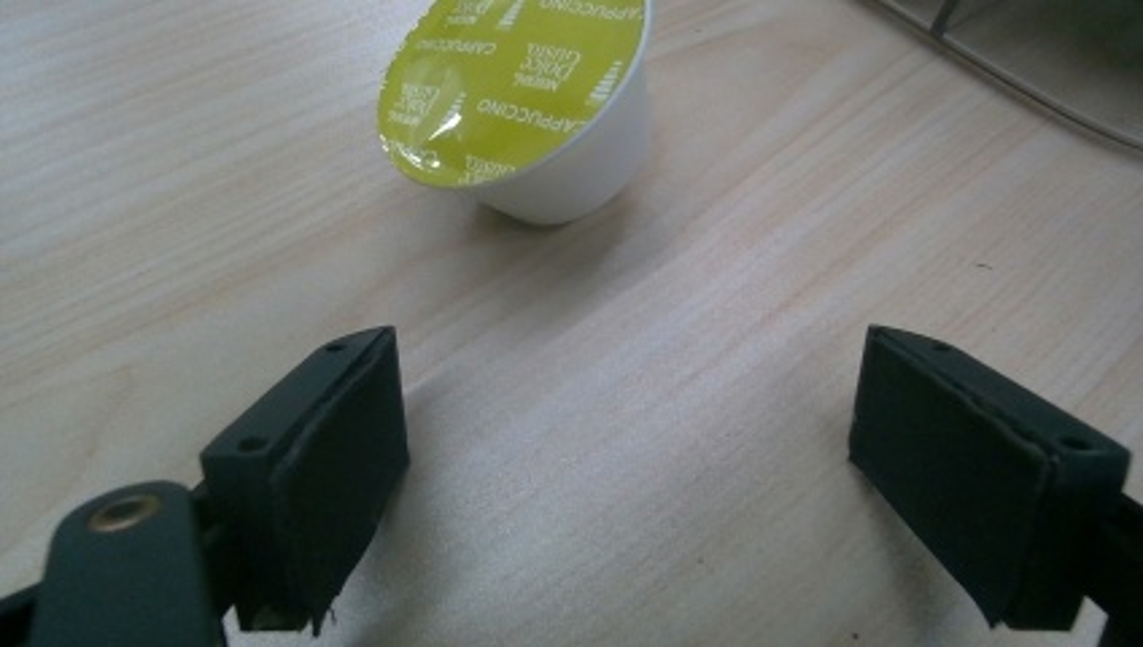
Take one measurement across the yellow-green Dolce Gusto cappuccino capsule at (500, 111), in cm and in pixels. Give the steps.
Real size ≈ 5.2 cm
Endpoints: (378, 111), (648, 111)
Size in pixels = 648 - 378 = 270 px
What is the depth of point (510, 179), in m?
0.102
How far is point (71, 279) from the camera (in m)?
0.122
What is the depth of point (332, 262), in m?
0.123
